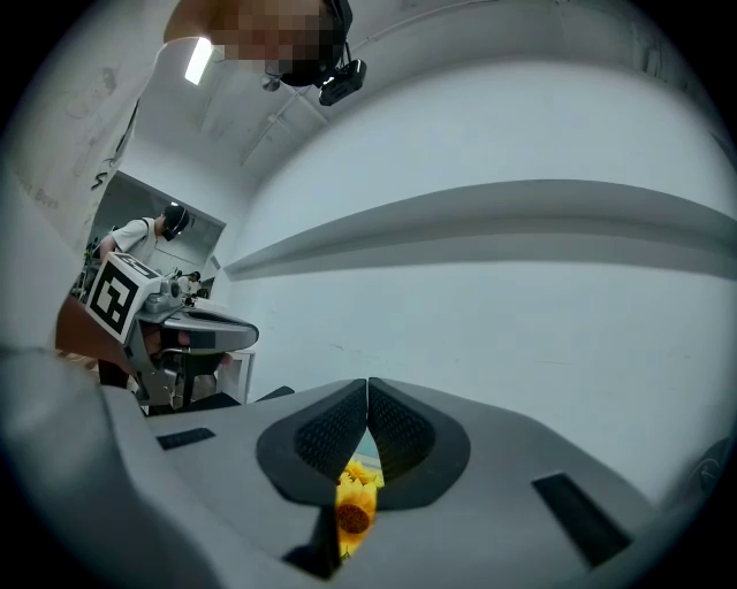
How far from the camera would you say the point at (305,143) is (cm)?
151.1

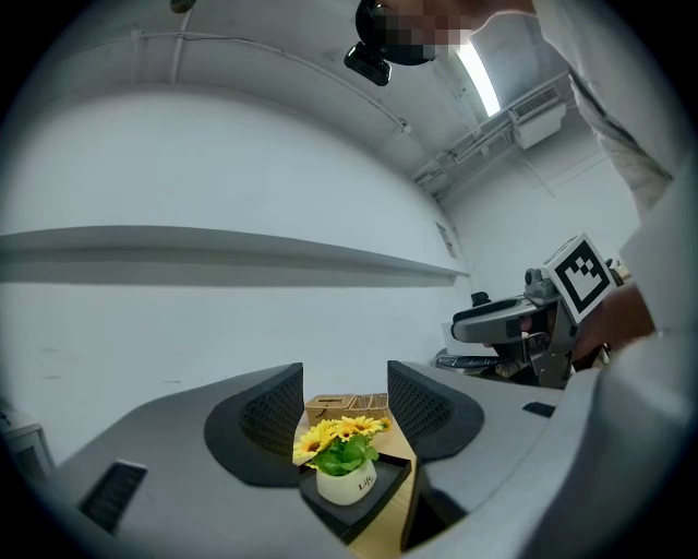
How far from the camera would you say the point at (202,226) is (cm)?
42.3

